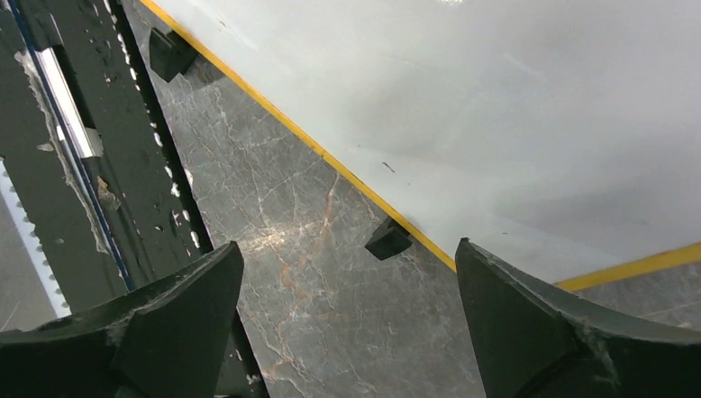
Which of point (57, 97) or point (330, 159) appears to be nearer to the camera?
point (330, 159)

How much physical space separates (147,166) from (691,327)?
33.5 cm

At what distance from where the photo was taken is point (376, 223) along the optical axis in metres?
0.231

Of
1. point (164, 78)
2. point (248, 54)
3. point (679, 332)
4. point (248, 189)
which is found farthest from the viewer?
point (248, 189)

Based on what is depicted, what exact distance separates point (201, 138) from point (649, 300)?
0.908ft

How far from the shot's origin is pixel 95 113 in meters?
0.247

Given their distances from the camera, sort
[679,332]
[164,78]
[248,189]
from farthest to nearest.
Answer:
[248,189] → [164,78] → [679,332]

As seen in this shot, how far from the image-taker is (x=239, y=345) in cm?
26.2

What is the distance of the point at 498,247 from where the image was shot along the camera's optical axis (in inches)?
7.00

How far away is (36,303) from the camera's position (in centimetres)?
27.9

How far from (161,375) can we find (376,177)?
133 millimetres

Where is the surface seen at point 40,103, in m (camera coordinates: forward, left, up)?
(0.247, 0.196, 0.060)

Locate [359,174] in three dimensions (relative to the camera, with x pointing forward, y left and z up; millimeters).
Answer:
(201, -5, 12)

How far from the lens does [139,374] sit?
7.8 centimetres

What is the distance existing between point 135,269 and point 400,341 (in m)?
0.183

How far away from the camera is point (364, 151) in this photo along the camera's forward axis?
0.190 m

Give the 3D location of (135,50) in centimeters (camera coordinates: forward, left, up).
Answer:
(23.7, 13.0, 9.0)

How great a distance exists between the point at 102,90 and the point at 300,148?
13.2 centimetres

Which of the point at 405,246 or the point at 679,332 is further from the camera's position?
the point at 405,246

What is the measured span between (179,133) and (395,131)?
141mm

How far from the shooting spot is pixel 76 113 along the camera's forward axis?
0.248m

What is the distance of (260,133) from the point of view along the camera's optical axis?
23.2 centimetres

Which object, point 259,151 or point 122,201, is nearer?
point 259,151
